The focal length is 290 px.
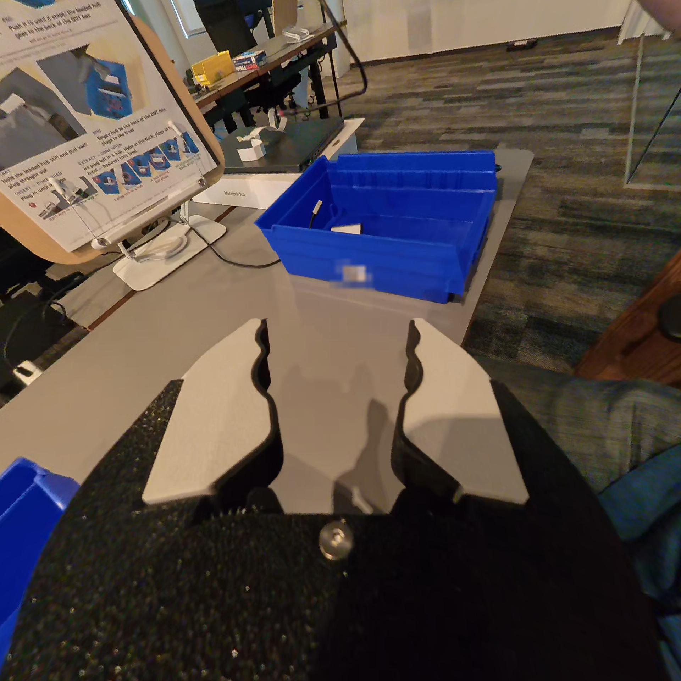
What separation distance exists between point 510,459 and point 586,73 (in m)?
4.210

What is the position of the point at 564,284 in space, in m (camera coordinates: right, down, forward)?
(1.030, -0.257, 1.312)

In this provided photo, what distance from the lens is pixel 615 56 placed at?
273.0cm

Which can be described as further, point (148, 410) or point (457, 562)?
point (148, 410)

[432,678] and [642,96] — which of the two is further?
[642,96]

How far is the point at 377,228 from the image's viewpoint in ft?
1.687

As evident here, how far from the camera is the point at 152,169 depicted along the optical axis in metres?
0.472

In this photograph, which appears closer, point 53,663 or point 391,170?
point 53,663

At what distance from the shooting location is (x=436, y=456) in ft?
0.219

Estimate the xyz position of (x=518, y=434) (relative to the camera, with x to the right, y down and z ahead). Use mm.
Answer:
(45, 24, 72)

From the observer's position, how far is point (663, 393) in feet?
1.182

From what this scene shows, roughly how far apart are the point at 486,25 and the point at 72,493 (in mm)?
5477

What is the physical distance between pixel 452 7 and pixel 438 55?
1.447 feet

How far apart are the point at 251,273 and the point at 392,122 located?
3.182 m

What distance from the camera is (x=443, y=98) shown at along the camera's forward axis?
2.964 metres

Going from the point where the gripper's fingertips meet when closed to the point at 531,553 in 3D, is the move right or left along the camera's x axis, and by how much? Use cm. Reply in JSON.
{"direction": "right", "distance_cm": 3.5}

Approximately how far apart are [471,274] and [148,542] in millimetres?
440

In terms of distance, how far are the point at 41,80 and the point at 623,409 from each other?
863 mm

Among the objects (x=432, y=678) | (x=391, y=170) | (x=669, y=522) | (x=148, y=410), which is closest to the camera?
(x=432, y=678)

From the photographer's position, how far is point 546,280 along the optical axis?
1349mm

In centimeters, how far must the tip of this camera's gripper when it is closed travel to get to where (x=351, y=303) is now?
28.4

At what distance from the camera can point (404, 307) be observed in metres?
0.399

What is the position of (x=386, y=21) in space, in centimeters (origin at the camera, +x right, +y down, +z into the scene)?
(62.3, -432.7, 387.5)

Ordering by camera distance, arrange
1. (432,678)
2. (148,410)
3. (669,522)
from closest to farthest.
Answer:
(432,678) → (148,410) → (669,522)

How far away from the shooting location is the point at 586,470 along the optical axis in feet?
1.170

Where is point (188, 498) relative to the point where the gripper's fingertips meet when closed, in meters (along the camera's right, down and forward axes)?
(-0.030, 0.042, -0.084)

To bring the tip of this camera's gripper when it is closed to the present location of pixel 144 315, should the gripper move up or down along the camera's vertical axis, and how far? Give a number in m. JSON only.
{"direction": "up", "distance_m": 0.035}
